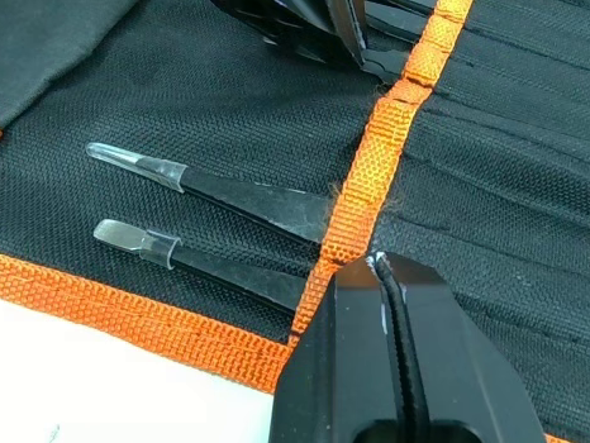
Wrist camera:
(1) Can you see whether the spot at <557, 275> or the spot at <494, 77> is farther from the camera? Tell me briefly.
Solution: My answer is the spot at <494, 77>.
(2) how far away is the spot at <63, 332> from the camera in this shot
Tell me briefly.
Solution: Close to 10.6 cm.
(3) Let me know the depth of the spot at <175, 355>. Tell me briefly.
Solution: Depth: 10.0 cm.
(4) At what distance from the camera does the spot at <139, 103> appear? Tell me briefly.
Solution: Close to 12.9 cm.
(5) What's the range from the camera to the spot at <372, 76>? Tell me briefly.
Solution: 13.3 cm.
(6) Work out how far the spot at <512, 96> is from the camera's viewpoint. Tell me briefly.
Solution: 12.6 cm from the camera.
